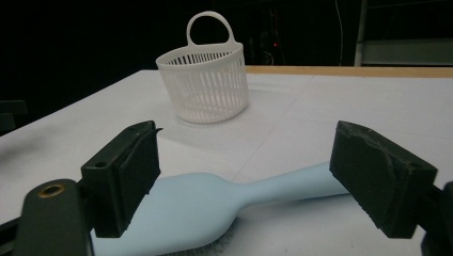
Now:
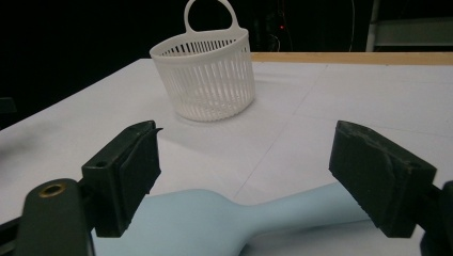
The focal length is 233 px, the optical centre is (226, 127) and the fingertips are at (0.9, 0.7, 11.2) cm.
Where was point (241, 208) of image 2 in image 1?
[236, 186]
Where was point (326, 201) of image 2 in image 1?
[309, 178]
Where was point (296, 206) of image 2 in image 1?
[283, 182]
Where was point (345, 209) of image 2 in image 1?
[328, 185]
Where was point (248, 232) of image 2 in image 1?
[242, 202]
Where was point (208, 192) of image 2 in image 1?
[209, 175]
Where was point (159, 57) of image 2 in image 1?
[165, 65]
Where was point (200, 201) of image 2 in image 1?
[201, 180]
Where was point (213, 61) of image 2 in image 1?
[211, 70]
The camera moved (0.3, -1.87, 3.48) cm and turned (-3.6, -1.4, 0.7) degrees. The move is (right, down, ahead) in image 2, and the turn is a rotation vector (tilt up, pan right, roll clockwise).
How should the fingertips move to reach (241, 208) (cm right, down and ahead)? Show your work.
Match in image 1: (236, 186)
Lens distortion: small
Corrected for the turn = (236, 186) rotated by (3.6, 1.4, -0.7) degrees = (242, 171)
Parallax in y = 171 - 208 = -37 px
Pixels from centre = 171 - 127 = 44 px
Depth = (focal length * move down - pixels from centre * move ahead) / parallax = (233 * (-1.87) - 44 * 3.48) / (-37) = (-435.71 - 153.12) / (-37) = -588.83 / (-37) = 15.9 cm
Right of the camera = (x - centre x) * depth / focal length = (241 - 226) * 15.9 / 233 = 1.0 cm
Down from the camera = (y - centre y) * depth / focal length = (208 - 127) * 15.9 / 233 = 5.5 cm
From the fingertips = (right, down, depth) - fingertips = (1.0, 5.5, 15.9) - (0.9, 0.7, 11.2) = (0.1, 4.8, 4.7) cm
Is that point where the fingertips would close? no
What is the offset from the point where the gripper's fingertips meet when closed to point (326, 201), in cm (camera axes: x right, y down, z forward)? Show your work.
Match in image 1: (309, 178)
Lens distortion: small
Corrected for the turn = (309, 178) rotated by (3.6, 1.4, -0.7) degrees = (315, 162)
Parallax in y = 162 - 201 = -39 px
Pixels from centre = 162 - 127 = 35 px
Depth = (focal length * move down - pixels from centre * move ahead) / parallax = (233 * (-1.87) - 35 * 3.48) / (-39) = (-435.71 - 121.8) / (-39) = -557.51 / (-39) = 14.3 cm
Right of the camera = (x - centre x) * depth / focal length = (326 - 226) * 14.3 / 233 = 6.1 cm
Down from the camera = (y - centre y) * depth / focal length = (201 - 127) * 14.3 / 233 = 4.5 cm
From the fingertips = (right, down, depth) - fingertips = (6.1, 4.5, 14.3) - (0.9, 0.7, 11.2) = (5.2, 3.8, 3.1) cm
Is that point where the fingertips would close? no
